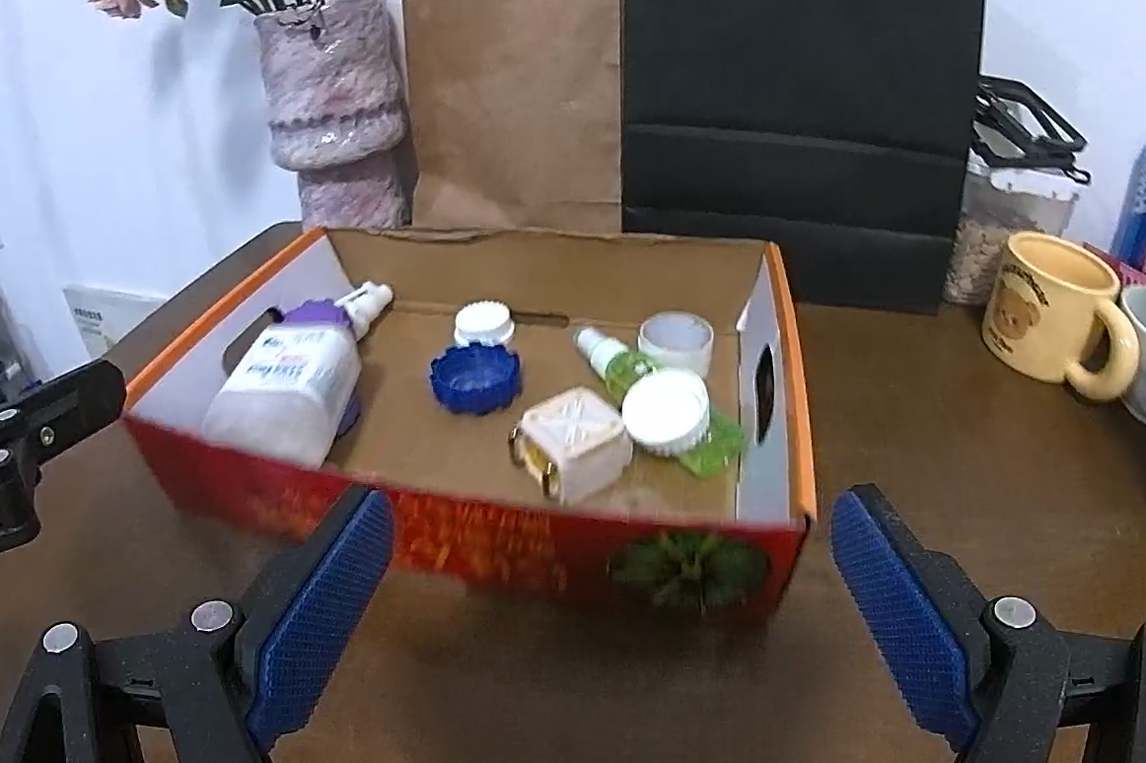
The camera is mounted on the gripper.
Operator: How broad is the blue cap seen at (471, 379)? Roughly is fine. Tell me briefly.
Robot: About 0.05 m, judging by the image.
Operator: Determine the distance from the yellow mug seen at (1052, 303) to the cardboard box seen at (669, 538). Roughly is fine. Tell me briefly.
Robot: Roughly 0.31 m.
